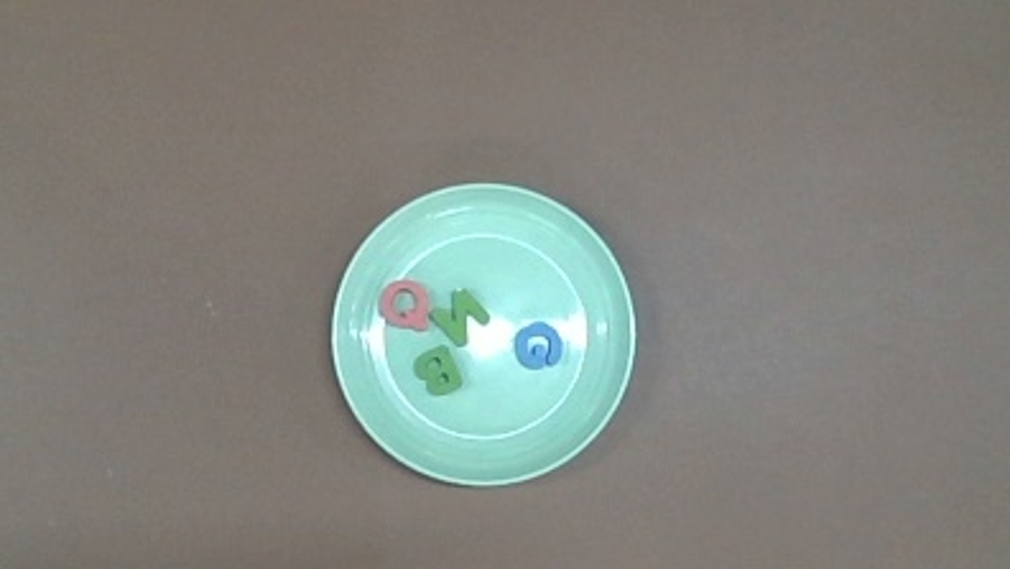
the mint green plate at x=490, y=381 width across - 20 centimeters.
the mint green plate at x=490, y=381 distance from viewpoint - 66 centimeters.
